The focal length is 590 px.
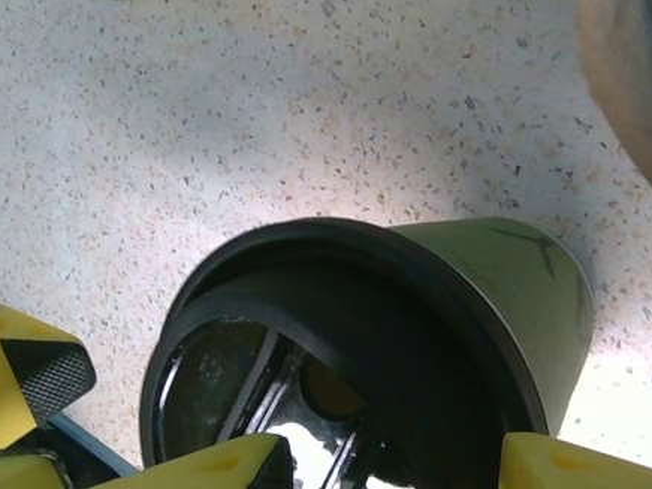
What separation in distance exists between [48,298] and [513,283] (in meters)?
0.358

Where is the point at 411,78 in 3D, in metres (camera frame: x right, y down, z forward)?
(0.032, -0.062, 0.215)

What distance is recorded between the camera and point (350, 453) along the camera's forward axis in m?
0.099

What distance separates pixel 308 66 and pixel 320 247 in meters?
0.149

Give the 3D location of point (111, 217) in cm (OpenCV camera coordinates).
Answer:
(-12.1, -1.5, 34.5)

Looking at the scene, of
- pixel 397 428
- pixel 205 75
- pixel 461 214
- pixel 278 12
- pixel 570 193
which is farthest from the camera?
pixel 205 75

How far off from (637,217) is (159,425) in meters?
0.149

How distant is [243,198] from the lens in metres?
0.279

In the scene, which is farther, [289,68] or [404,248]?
[289,68]

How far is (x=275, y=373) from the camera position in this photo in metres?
0.107

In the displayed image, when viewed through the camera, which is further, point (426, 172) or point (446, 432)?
point (426, 172)

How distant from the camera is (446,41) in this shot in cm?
20.4

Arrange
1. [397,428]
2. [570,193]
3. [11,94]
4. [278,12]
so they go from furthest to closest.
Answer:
1. [11,94]
2. [278,12]
3. [570,193]
4. [397,428]

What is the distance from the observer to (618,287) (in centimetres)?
18.3

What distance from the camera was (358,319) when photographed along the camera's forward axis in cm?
9.5

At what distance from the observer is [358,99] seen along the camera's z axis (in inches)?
9.10

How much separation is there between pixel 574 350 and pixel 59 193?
1.069ft

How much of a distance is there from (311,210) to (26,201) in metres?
0.238

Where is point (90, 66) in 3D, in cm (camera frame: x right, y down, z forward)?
(-12.8, -9.8, 33.3)

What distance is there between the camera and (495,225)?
0.175 m

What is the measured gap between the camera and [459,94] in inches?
8.07

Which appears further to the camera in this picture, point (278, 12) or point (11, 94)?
point (11, 94)

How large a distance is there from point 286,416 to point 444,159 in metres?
0.132
